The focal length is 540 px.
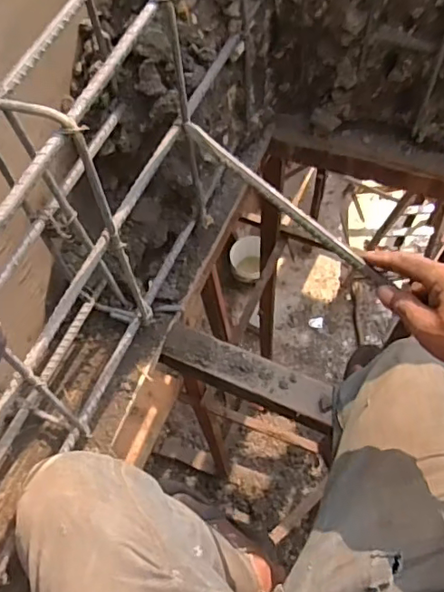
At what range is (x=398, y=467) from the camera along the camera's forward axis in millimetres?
563

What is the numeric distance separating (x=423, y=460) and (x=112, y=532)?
0.318 metres

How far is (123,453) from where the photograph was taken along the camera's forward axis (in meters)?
1.684

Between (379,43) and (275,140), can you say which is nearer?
(379,43)

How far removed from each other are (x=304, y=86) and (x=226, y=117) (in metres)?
0.157

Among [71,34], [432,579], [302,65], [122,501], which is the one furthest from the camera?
[302,65]

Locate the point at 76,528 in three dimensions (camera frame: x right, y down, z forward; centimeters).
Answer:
(-13.5, 21.6, 51.3)

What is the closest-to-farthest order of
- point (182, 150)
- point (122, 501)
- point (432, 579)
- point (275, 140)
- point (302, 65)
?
point (432, 579) < point (122, 501) < point (182, 150) < point (302, 65) < point (275, 140)

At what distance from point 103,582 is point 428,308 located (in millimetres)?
375

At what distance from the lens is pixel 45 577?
509mm

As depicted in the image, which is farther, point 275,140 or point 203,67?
point 275,140

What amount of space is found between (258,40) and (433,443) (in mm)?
550

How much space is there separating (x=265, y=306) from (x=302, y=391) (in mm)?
1947

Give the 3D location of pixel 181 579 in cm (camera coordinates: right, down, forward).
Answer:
(-3.8, 26.8, 51.9)

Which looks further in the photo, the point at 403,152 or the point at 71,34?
the point at 403,152

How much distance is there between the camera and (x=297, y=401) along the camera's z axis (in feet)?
2.300

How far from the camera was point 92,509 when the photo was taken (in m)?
0.524

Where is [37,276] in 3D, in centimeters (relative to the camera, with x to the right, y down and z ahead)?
(-22.9, -2.5, 68.3)

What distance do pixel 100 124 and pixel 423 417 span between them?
19.15 inches

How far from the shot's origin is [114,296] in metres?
0.724

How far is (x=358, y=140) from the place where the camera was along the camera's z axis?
860 millimetres

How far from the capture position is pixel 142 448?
172.2 cm

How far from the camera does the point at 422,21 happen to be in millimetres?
678
